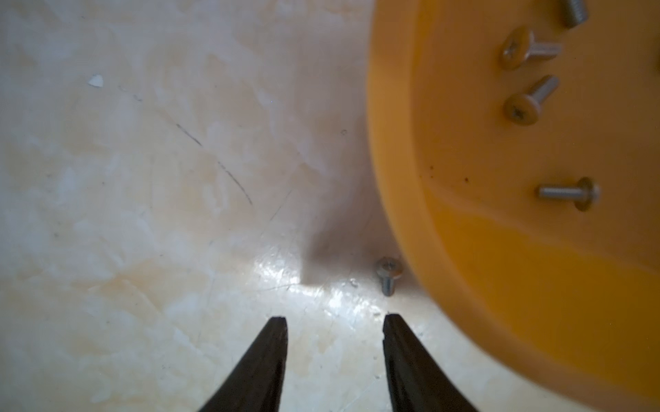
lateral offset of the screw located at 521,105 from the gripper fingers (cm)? 6.5 centimeters to the right.
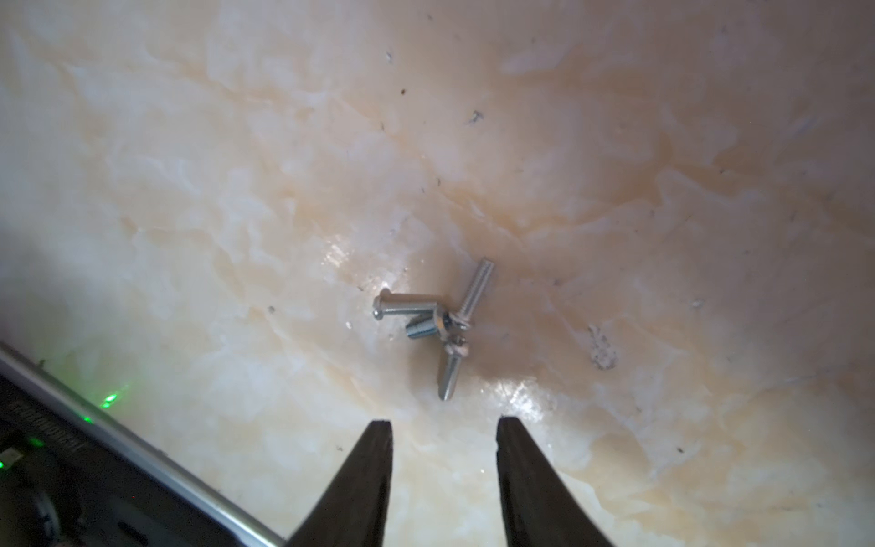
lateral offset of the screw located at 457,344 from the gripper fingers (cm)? 0.6 centimeters to the right.
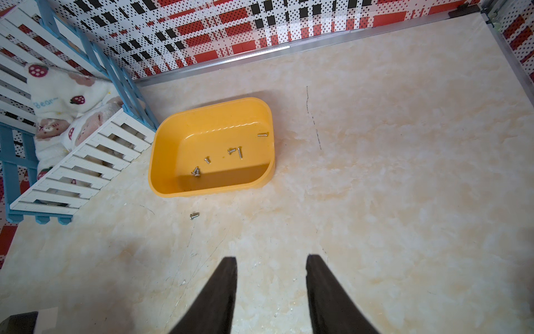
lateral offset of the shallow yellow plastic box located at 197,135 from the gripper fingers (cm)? 16.7 centimeters to the left.
